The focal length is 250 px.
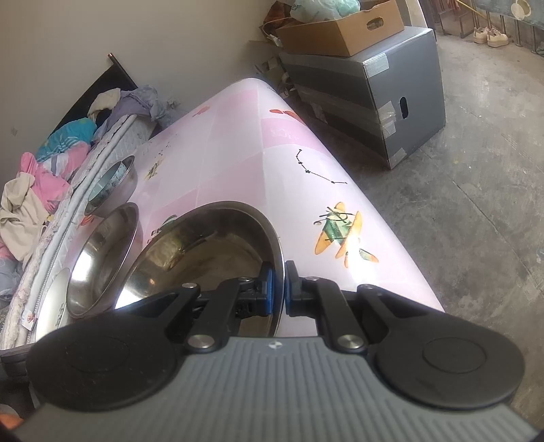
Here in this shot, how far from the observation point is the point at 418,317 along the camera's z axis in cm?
6.0

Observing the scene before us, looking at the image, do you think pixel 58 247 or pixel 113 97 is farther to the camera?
pixel 113 97

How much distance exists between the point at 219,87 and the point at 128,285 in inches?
76.33

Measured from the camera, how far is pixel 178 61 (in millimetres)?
1605

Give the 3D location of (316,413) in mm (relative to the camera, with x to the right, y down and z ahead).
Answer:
(7, 38, 34)

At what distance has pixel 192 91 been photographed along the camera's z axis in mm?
1791

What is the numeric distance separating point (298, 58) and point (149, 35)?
136.3 centimetres

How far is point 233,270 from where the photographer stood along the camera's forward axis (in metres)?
0.182

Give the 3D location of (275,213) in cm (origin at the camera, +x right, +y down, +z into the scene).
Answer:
(0.0, 0.5, 22.8)

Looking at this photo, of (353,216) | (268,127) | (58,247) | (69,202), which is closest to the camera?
(353,216)

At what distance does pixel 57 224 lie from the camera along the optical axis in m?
0.697

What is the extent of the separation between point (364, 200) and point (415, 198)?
1.886 feet

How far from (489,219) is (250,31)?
1848 millimetres

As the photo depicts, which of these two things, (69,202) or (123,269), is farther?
(69,202)

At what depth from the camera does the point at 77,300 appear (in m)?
0.282

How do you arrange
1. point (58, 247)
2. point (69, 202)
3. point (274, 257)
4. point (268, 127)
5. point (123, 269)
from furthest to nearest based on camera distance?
1. point (69, 202)
2. point (58, 247)
3. point (268, 127)
4. point (123, 269)
5. point (274, 257)

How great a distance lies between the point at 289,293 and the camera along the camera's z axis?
102mm

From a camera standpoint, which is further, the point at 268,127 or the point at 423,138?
the point at 423,138

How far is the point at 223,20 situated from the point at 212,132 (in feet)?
5.237

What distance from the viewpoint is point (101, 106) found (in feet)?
4.926

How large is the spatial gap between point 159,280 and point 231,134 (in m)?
0.269

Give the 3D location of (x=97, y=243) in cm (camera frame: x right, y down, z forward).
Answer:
(-30.5, 6.3, 35.8)

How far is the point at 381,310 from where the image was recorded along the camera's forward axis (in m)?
0.070
